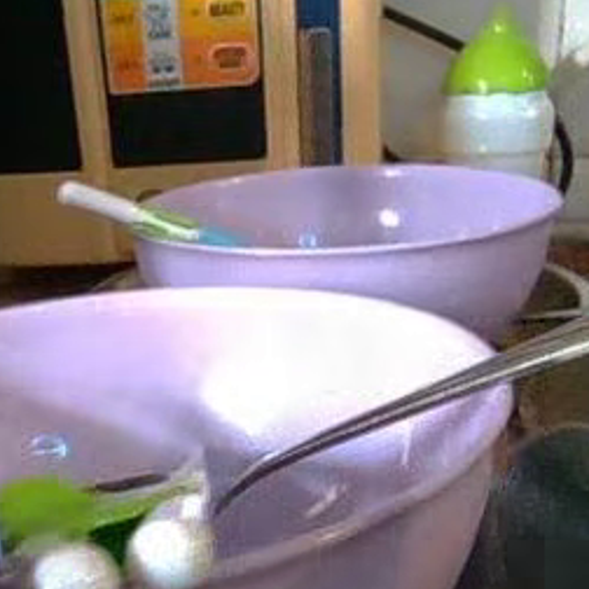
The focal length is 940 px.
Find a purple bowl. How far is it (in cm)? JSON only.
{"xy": [447, 241], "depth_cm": 26.0}
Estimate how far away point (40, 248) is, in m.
0.450
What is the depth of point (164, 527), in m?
0.111
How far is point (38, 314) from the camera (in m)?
0.238
